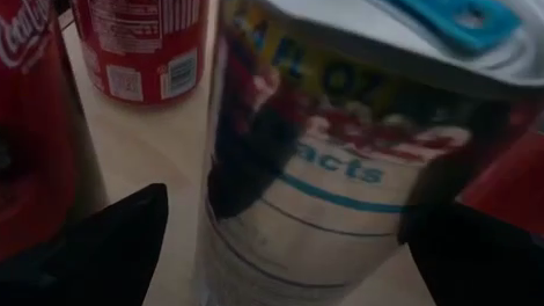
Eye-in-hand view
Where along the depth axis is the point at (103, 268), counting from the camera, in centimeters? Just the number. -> 6.9
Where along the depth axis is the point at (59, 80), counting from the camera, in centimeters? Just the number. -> 8.2
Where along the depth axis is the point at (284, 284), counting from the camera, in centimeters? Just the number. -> 9.5
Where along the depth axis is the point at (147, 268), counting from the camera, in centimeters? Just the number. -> 9.1
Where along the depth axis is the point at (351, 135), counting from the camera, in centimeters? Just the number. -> 5.7
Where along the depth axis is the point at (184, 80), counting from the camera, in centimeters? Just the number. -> 20.0
